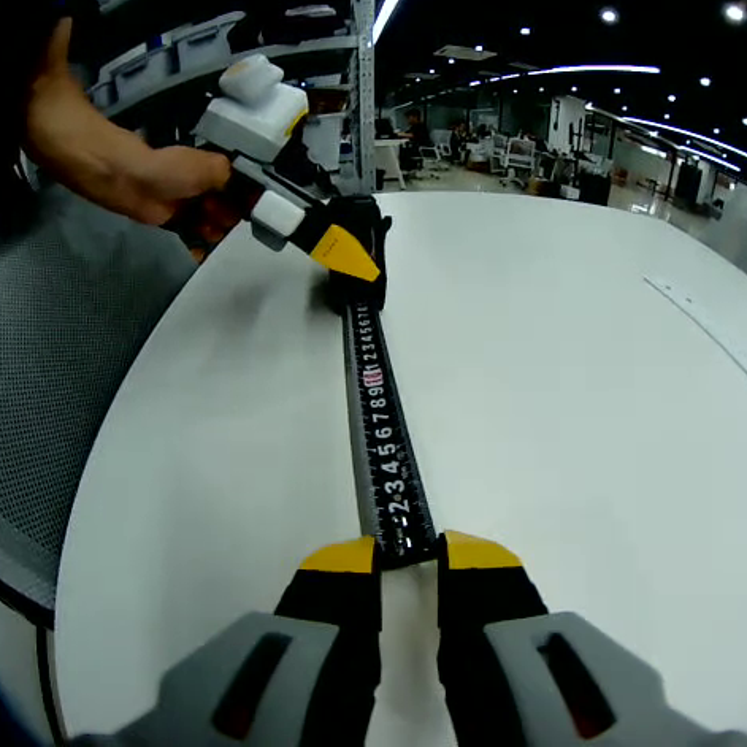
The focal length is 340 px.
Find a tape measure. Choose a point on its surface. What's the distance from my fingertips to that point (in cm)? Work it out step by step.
Where the fingertips would meet: at (424, 530), depth: about 12.5 cm
Tape measure: at (395, 516), depth: about 12.0 cm
Ahead = object depth - fingertip depth = 12.0 - 12.5 = -0.5 cm
Right of the fingertips: about -1.1 cm
Down from the fingertips: about -0.9 cm
Straight-line distance = sqrt(ahead^2 + right^2 + down^2) = sqrt((-0.5)^2 + (-1.1)^2 + (-0.9)^2) = 1.5 cm
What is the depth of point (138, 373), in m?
0.211
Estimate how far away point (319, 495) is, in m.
0.150
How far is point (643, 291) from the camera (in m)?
0.329
